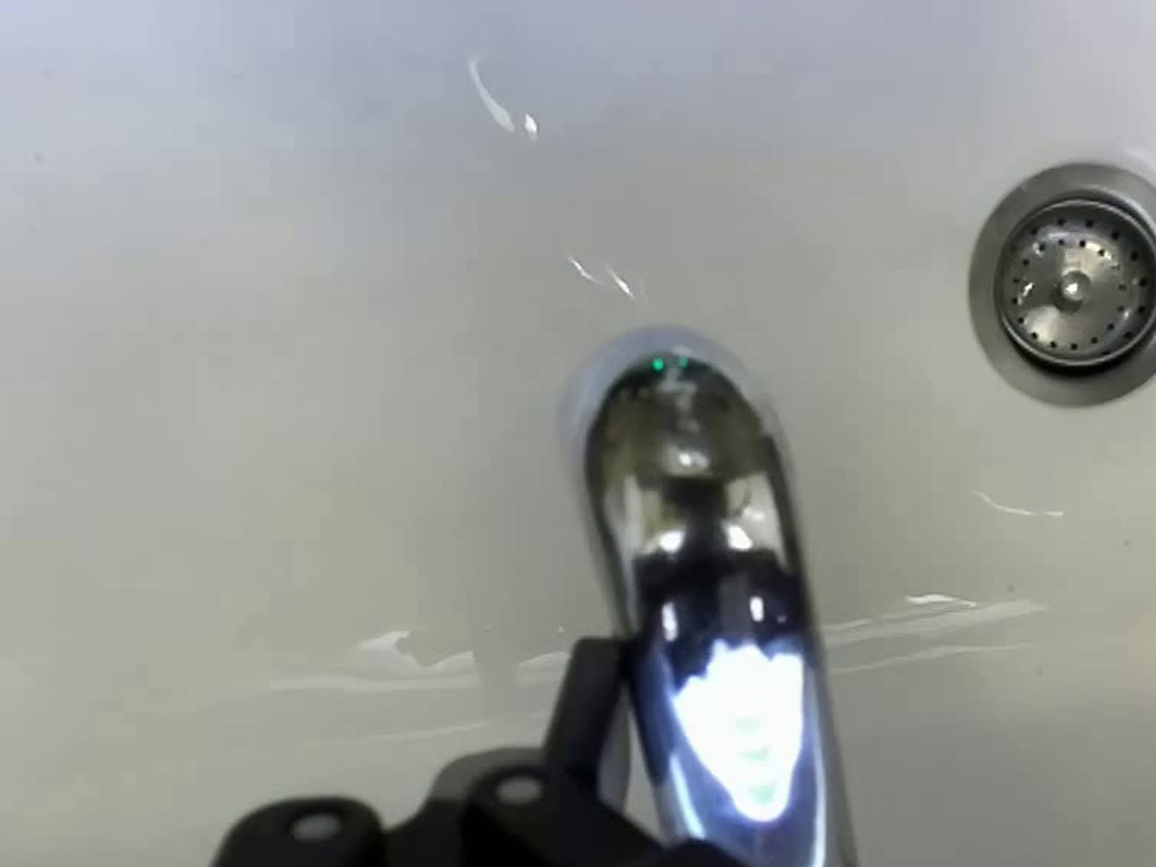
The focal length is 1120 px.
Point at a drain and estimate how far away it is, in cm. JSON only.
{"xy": [1083, 296], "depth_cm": 52.5}
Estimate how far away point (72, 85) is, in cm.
45.3
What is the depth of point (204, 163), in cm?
46.4
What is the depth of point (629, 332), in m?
0.498
